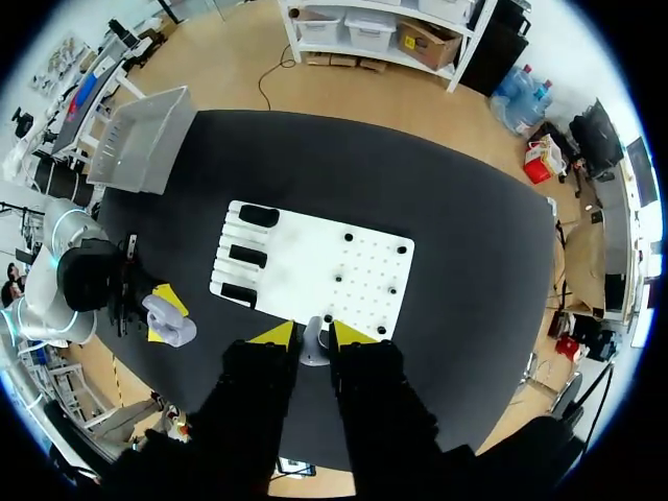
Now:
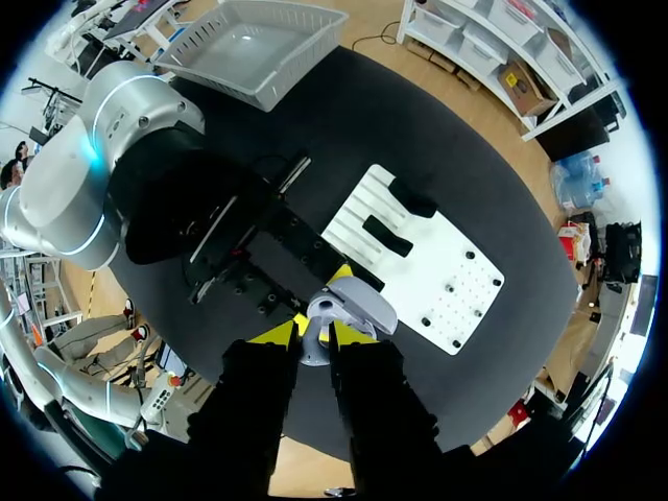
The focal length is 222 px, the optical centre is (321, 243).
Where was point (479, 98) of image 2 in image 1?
[391, 76]
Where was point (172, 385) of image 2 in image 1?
[183, 434]
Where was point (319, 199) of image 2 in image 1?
[206, 246]
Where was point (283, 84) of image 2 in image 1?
[161, 169]
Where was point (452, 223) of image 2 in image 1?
[316, 216]
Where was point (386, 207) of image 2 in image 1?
[250, 231]
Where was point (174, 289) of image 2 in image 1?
[148, 347]
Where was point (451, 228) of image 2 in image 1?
[317, 221]
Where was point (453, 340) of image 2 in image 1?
[377, 327]
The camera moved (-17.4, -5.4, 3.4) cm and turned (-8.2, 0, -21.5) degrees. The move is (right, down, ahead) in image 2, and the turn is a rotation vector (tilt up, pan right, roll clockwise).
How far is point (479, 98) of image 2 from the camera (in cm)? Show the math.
Same point in image 1: (391, 76)
Lens distortion: too large to triangulate
Depth by eye ~ 97.3 cm
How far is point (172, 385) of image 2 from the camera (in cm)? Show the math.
Same point in image 1: (183, 434)
Lens distortion: too large to triangulate
Depth by eye ~ 36.2 cm
